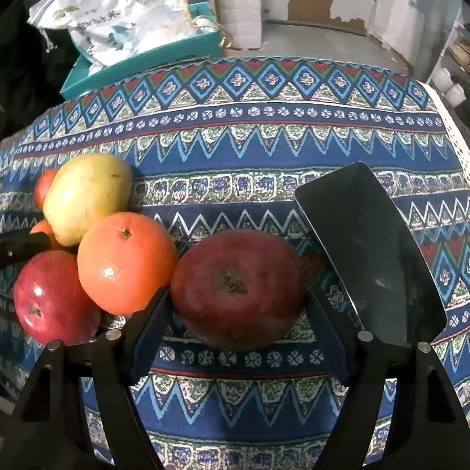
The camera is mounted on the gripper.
Looking at the dark red apple near 237,287, how wide is it (cm)? Round it. Write numbers in words.
Answer:
Six centimetres.
Tell me the distance from the viewpoint to the dark red apple near 237,287. Measure in cm. Round it. Write numbers in words.
Answer:
Nine centimetres.
How far does the orange near 127,255 lie from the point of view of this shot (cm)? Round it. Write numbers in words.
Answer:
Ten centimetres.
